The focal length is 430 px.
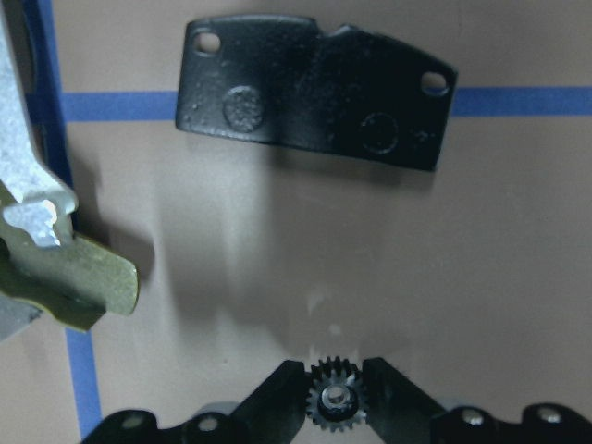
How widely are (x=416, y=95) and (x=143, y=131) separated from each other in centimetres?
9.4

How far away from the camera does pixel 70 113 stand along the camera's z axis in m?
0.149

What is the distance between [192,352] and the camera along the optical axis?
17.0cm

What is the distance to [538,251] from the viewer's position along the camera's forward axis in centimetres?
16.3

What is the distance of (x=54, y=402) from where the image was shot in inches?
6.82

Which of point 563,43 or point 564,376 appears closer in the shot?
point 563,43

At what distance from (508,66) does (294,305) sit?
115 mm

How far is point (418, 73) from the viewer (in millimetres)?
139

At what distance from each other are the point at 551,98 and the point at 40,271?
185 millimetres

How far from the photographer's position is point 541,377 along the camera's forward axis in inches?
6.88

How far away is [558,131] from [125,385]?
0.626 ft

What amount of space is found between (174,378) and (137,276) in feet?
0.170

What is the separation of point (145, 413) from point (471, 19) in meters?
0.153

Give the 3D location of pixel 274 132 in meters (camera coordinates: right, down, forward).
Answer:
(-0.008, -0.030, 0.141)

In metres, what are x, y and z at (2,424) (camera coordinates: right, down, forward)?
(-0.122, 0.082, 0.175)

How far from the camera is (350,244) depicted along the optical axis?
161mm

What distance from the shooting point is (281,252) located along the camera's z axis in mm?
161

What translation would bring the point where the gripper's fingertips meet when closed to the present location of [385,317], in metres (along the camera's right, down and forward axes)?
(0.022, -0.021, 0.008)

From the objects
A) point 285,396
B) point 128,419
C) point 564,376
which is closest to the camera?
point 128,419

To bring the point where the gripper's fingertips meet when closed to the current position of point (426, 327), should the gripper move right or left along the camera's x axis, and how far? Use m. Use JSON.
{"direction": "right", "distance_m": 0.038}

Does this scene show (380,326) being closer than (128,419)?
No

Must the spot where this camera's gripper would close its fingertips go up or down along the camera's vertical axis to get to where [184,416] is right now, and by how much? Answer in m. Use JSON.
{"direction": "down", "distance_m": 0.022}

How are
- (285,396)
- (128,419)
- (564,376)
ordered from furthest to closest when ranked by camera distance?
(564,376)
(285,396)
(128,419)

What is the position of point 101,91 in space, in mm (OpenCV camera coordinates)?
(-68, -46, 148)

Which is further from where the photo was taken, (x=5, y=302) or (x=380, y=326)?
(x=380, y=326)

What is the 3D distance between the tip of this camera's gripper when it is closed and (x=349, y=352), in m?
0.014

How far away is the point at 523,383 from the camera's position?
0.175 metres
